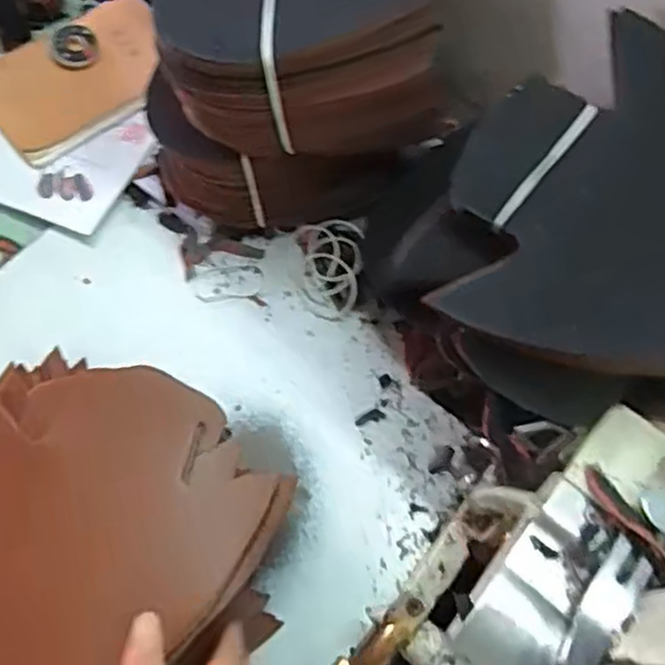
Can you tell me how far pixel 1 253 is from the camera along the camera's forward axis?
600mm

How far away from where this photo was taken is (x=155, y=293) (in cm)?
59.6

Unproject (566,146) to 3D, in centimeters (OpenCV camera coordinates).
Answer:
(13.4, -10.8, 40.5)

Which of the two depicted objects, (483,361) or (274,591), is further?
(274,591)

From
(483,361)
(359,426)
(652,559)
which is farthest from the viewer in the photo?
(359,426)

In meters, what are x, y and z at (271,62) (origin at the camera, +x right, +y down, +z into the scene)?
(-0.040, -0.177, 0.441)

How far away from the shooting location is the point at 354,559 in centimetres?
52.8

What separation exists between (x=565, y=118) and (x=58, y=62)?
497mm

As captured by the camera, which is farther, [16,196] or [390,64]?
[16,196]

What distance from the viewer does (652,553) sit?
1.283ft

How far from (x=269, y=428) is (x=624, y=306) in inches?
10.84

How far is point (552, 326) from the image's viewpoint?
0.398 metres

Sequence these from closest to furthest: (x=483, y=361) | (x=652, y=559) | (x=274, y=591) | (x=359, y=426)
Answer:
(x=652, y=559)
(x=483, y=361)
(x=274, y=591)
(x=359, y=426)

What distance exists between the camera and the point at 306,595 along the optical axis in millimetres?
517

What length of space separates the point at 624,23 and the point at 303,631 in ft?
1.448

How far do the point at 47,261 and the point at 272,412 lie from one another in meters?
0.237

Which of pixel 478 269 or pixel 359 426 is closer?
pixel 478 269

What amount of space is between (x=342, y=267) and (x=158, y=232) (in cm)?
16.9

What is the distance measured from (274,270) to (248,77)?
201 millimetres

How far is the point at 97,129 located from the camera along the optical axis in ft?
2.116

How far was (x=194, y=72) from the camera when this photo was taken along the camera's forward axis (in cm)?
44.7

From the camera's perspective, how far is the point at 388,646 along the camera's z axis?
15.28 inches

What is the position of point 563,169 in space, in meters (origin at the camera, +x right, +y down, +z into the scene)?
(0.132, -0.095, 0.407)
